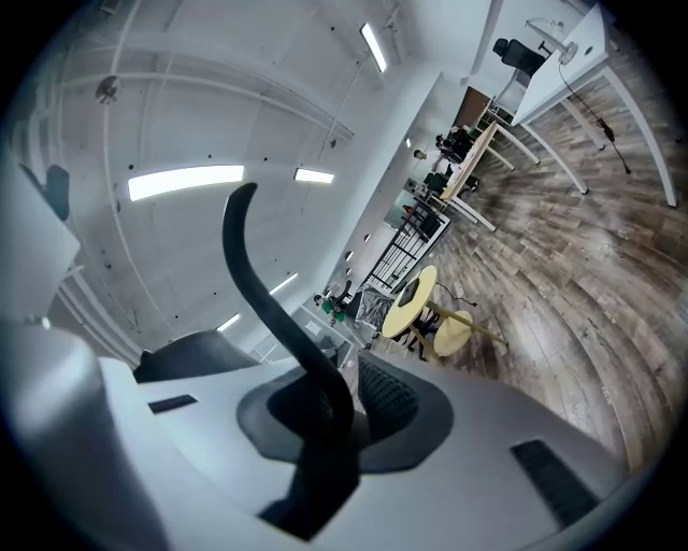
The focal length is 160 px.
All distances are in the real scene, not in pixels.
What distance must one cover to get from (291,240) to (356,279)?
325.9 cm

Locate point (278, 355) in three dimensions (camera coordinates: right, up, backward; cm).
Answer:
(-183.5, -234.1, -403.3)

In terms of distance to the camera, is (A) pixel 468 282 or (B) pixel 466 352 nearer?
(B) pixel 466 352

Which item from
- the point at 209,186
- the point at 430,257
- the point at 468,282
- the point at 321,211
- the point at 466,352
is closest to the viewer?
the point at 466,352

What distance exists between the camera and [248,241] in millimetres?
3444

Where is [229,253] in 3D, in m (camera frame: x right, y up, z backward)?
(-0.053, 0.008, -0.065)

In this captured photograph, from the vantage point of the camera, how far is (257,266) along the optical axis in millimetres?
4275

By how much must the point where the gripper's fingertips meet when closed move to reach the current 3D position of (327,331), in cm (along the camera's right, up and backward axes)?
(-58.7, -199.2, -516.6)

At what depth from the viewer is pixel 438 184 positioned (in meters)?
3.48

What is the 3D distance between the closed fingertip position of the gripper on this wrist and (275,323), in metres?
0.05

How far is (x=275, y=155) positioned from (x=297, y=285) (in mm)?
4410

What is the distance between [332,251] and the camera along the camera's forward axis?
17.283ft

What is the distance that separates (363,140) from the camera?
341.5cm

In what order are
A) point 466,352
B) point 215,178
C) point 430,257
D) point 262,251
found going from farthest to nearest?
point 262,251 → point 430,257 → point 215,178 → point 466,352

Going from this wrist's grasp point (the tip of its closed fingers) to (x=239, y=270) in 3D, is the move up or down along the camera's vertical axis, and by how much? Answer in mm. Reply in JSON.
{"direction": "up", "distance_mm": 53}

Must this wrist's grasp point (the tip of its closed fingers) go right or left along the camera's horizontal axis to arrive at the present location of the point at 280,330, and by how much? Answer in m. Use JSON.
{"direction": "left", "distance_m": 0.023}

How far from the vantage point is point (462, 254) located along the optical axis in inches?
82.96

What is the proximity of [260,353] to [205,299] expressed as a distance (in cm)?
201.9

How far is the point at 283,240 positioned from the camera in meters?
4.59

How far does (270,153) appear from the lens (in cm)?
235.7

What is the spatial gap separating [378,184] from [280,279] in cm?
448.9

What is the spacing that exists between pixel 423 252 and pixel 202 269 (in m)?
5.30

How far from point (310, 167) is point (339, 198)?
123.8 centimetres

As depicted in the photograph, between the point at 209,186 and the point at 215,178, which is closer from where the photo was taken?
the point at 215,178

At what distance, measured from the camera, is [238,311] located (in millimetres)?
4326

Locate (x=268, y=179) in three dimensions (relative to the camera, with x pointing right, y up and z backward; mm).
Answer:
(-1501, 1812, -2749)

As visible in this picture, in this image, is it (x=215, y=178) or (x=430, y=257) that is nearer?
(x=215, y=178)
